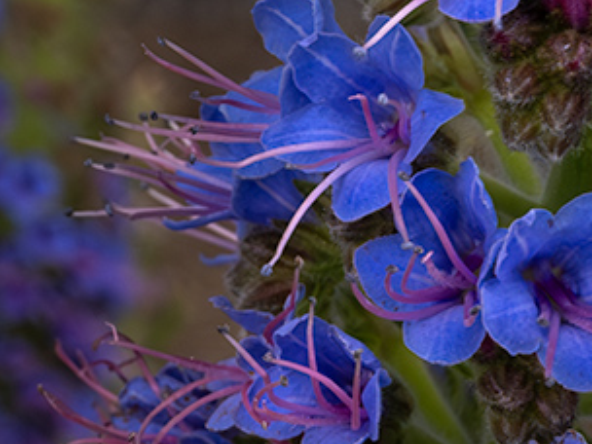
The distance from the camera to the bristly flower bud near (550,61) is 18.7 centimeters.
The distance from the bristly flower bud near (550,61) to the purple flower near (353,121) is 1.6 centimeters.
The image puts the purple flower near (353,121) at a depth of 19.3 centimeters.
